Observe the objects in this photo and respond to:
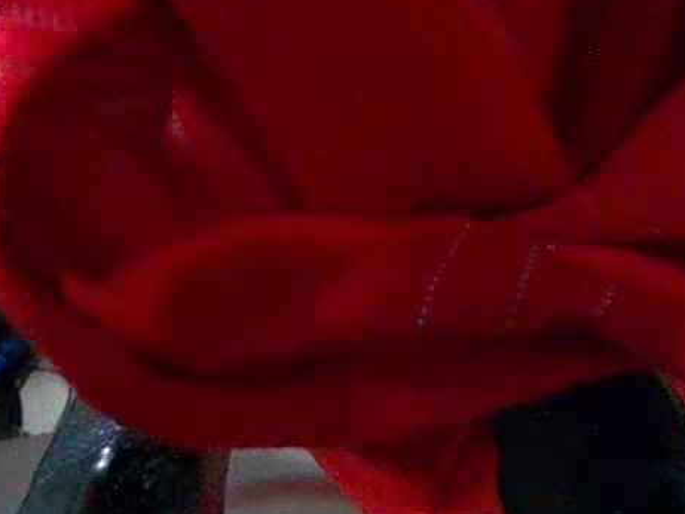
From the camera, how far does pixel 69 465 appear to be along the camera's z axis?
0.196ft

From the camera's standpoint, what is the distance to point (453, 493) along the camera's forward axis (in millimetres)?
93

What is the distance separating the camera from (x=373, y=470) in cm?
9.4

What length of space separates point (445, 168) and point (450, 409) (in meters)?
0.02

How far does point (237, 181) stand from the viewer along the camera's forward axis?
62 mm

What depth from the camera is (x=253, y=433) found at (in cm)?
5.7

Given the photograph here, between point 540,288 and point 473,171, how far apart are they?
0.01 metres

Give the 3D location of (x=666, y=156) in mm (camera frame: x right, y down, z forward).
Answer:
(31, -10, 57)

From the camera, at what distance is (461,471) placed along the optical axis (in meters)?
0.09

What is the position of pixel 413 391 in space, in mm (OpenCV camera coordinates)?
(7, 13, 59)

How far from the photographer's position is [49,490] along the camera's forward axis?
5.9 centimetres

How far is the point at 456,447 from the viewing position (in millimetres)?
84

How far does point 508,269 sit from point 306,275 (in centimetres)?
1.9

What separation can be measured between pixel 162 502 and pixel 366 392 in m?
0.02

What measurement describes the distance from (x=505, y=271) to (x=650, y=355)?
0.02 metres

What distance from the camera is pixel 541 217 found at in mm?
59

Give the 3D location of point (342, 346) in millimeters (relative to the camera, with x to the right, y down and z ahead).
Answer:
(0, 8, 56)
